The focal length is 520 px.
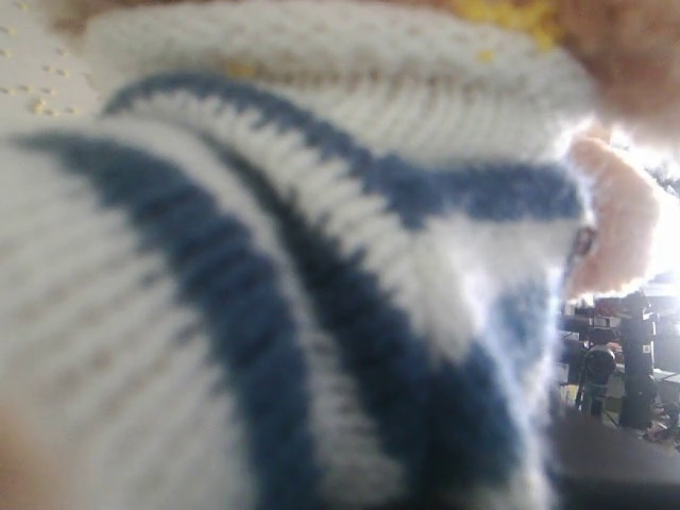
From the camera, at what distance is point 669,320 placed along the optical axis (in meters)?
1.251

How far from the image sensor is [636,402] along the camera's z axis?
125.2cm

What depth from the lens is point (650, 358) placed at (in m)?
1.238
